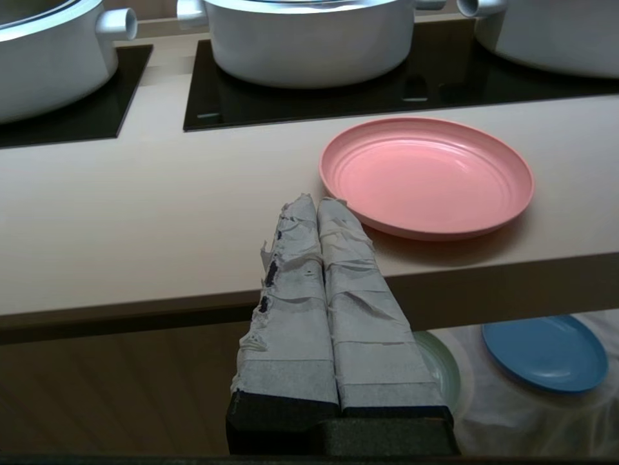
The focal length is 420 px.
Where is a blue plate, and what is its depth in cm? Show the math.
Location: (548, 349)
Edge pixels: (497, 361), (605, 350)
Apparent size = sqrt((605 - 497)^2 + (361 - 350)^2) = 109 px
True size ≈ 18.6 cm
Depth = focal length * true size / apparent size = 420 * 18.6 / 109 = 71.7 cm
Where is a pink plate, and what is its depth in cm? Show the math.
Location: (431, 179)
Edge pixels: (320, 168), (533, 190)
Apparent size = sqrt((533 - 320)^2 + (190 - 168)^2) = 214 px
True size ≈ 19.1 cm
Depth = focal length * true size / apparent size = 420 * 19.1 / 214 = 37.5 cm
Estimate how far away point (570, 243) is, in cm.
35.1
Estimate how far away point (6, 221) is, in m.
0.414
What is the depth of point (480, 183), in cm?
40.6
